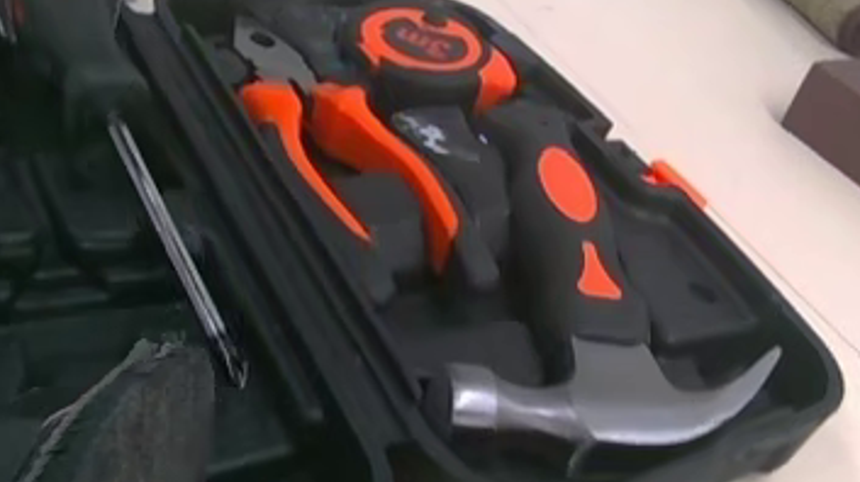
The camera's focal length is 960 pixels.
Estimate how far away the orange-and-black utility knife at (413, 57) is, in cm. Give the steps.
Actual span ≈ 5.9 cm
Edge pixels: (352, 57), (505, 57)
Apparent span = 505 − 352 = 153 px
Depth = focal length × actual span ÷ apparent span = 960 × 5.9 ÷ 153 = 37.0 cm
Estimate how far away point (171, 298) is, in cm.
24.0
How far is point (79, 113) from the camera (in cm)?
25.8
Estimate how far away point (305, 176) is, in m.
0.273
